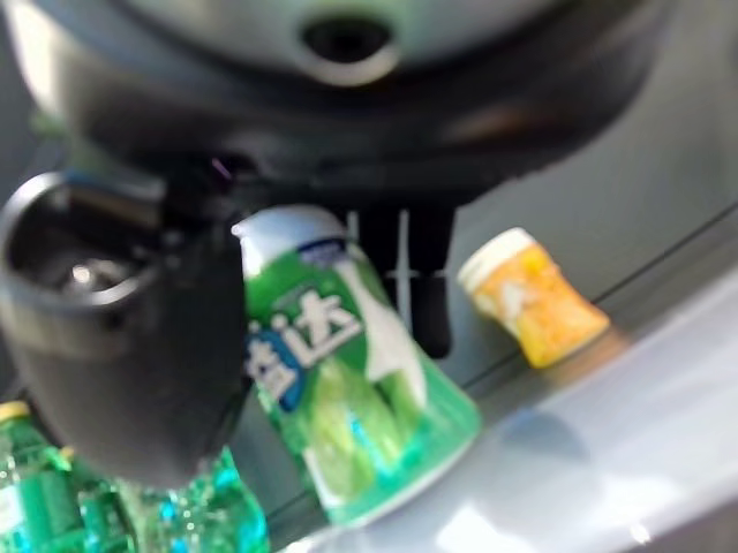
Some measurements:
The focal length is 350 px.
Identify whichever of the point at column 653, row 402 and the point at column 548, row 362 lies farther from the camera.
the point at column 548, row 362
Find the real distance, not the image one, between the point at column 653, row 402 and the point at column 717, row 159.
30.7 cm
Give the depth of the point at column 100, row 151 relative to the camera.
5.3 cm
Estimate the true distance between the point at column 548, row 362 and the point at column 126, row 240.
24.4 cm
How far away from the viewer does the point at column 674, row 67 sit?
29.9 cm
